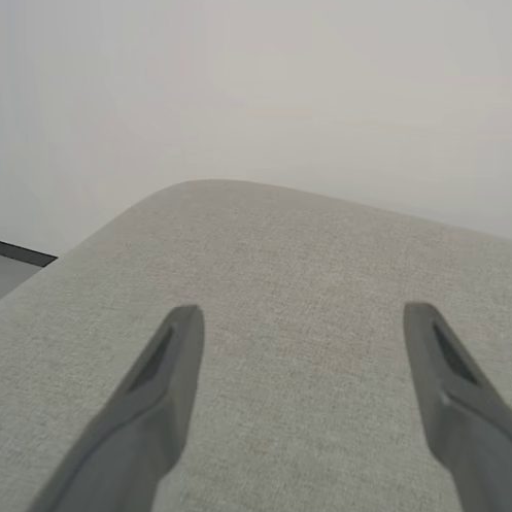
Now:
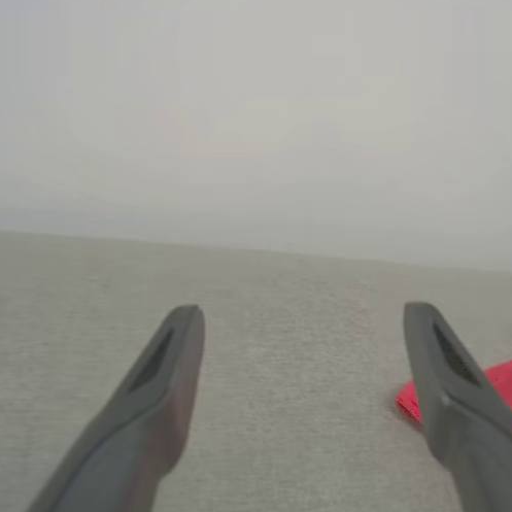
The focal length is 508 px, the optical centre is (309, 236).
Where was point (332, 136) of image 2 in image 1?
out of view
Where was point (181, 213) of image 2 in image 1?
[447, 201]
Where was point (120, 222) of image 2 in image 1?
[392, 200]
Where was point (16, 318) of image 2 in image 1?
[360, 238]
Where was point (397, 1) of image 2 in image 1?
out of view
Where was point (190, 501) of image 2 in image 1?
out of view
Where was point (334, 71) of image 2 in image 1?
out of view
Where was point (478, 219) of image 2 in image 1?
out of view
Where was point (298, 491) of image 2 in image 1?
out of view
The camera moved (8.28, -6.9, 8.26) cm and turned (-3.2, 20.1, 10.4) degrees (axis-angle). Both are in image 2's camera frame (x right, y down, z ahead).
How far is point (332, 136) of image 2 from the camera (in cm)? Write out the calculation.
Same point in image 1: out of view, so can't triangulate
Depth ~ 59.1 cm
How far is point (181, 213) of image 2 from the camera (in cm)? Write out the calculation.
Same point in image 1: (447, 201)
Lens distortion: small
Corrected for the turn = (447, 201) rotated by (3.2, -20.1, -10.4) degrees = (256, 166)
Shift in x = 256 - 181 = 75 px
Pixels from centre = 256 - 309 = -53 px
Depth = (focal length * move right - pixels from centre * move ahead) / shift = (508 * 8.28 - (-53) * 8.26) / 75 = (4206.24 - (-437.78)) / 75 = 4644.02 / 75 = 61.9 cm
